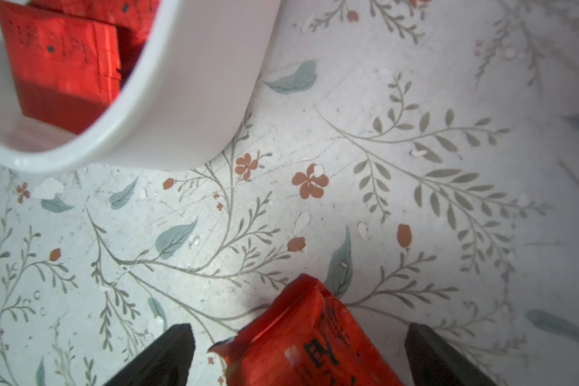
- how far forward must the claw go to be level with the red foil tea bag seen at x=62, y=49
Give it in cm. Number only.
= 7.4
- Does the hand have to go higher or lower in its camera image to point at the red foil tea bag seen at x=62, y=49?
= up
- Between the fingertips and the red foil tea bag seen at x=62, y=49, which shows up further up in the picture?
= the red foil tea bag seen at x=62, y=49
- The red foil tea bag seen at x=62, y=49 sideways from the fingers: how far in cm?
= 12.0 to the left
